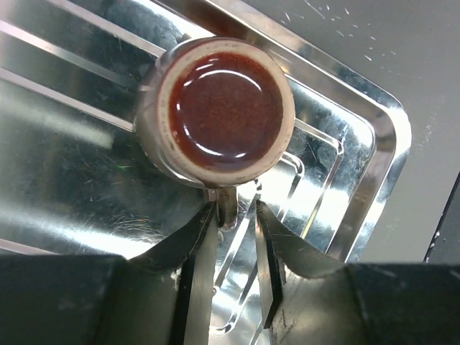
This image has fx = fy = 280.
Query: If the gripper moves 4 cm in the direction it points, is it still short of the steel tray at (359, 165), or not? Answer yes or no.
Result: Yes.
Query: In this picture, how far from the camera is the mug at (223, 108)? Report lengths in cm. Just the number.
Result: 9.2
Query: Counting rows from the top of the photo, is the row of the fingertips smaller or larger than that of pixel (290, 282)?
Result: Smaller.
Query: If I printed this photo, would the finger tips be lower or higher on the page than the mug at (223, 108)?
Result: Lower.
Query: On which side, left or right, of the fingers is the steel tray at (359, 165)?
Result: right
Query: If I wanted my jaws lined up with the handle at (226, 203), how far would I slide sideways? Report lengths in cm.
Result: 0.4 left
